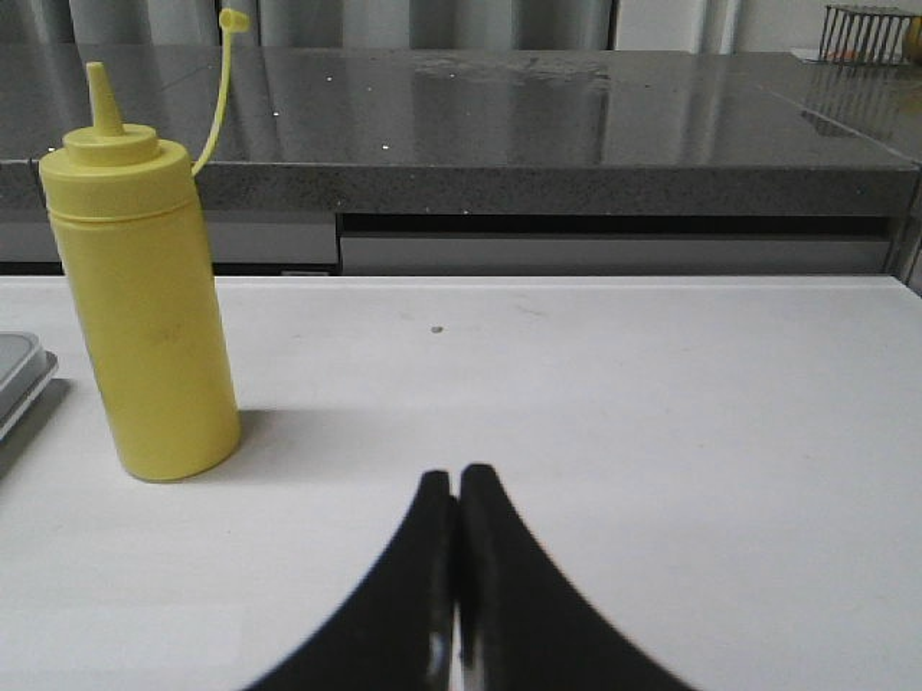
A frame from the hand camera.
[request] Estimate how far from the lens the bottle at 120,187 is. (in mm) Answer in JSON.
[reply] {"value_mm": 278}
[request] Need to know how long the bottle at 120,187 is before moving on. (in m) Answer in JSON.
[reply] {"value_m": 0.194}
